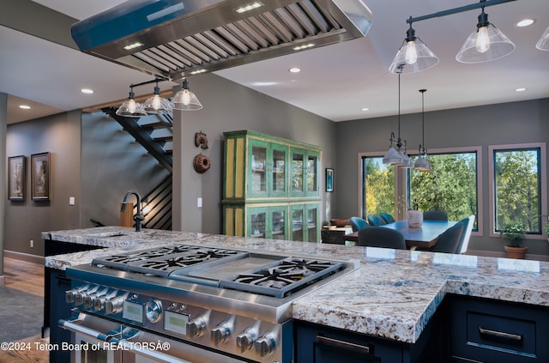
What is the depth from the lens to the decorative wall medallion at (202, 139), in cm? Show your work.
Edge pixels: (201, 131), (201, 148)
True size across the line of sight ≈ 19.7 cm
Size in the image = 148 − 131 = 17 px
Focal length ≈ 360 px
Distance from the camera = focal length × true size / size in the image = 360 × 19.7 / 17 = 417.2 cm
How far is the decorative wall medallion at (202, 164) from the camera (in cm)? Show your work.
Edge pixels: (200, 153), (200, 174)
True size across the line of sight ≈ 23.7 cm
Size in the image = 174 − 153 = 21 px
Distance from the camera = focal length × true size / size in the image = 360 × 23.7 / 21 = 406.3 cm
